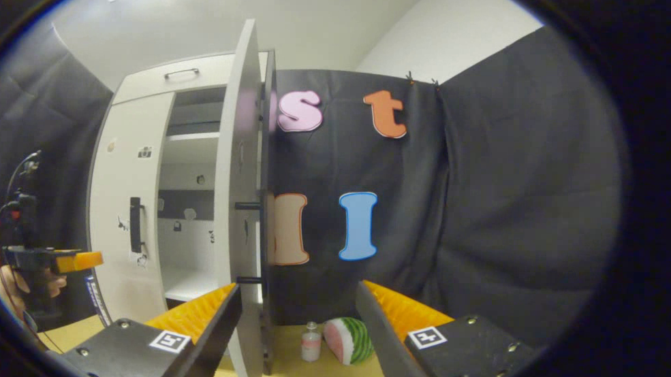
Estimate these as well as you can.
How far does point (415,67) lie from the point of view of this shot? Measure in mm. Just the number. 1201
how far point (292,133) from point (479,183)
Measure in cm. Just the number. 80.4
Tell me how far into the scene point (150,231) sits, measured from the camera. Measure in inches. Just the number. 14.1
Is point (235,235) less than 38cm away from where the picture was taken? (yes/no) Yes
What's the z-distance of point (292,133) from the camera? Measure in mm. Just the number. 851
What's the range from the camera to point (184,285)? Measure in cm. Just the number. 45.8
